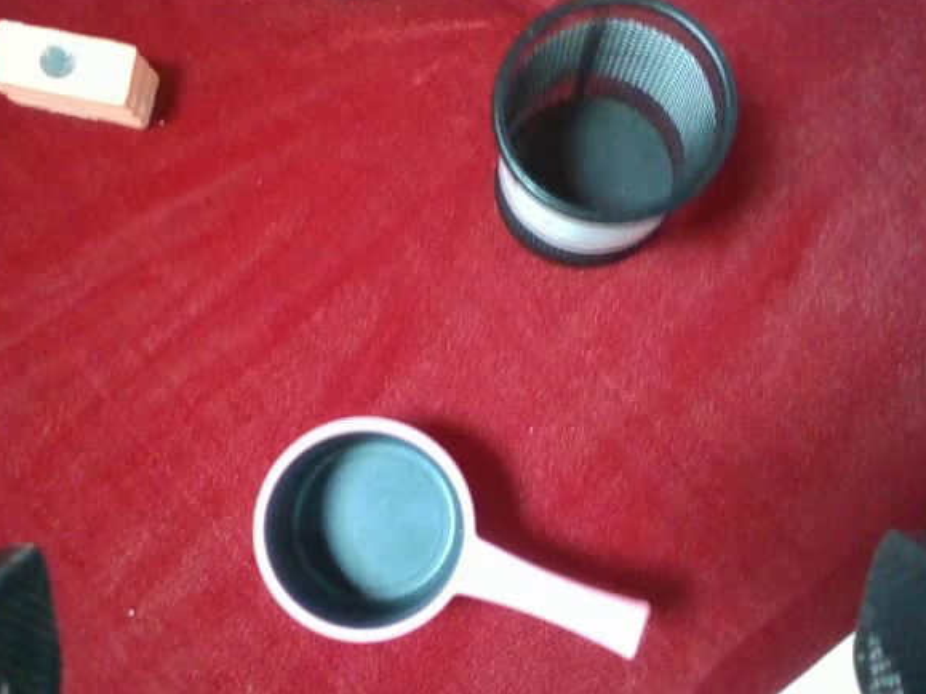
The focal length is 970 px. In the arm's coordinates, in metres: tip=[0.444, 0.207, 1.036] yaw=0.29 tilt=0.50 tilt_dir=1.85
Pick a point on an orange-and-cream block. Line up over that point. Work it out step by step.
Orange-and-cream block: at (56, 71)
Going straight down, the gripper lands at: (430, 504)
Gap right in the image ≈ -0.162 m
Gap up in the image ≈ 0.192 m
Image right, in the arm's axes = (cos(yaw), sin(yaw)) = (cos(0.29), sin(0.29)) = (0.958, 0.286)
Image up, in the arm's axes = (-sin(yaw), cos(yaw)) = (-0.286, 0.958)
Move = gap right × image right + gap up × image up = -0.162 × (0.958, 0.286) + 0.192 × (-0.286, 0.958) = (-0.210, 0.138) m
Target = tip + move = (0.444, 0.207) + (-0.210, 0.138) = (0.234, 0.345) m
Length of the move = √((-0.210)² + 0.138²) = 0.251 m
Lined up to begin with (within 0.02 m)? 0.251 ≥ 0.02, so no
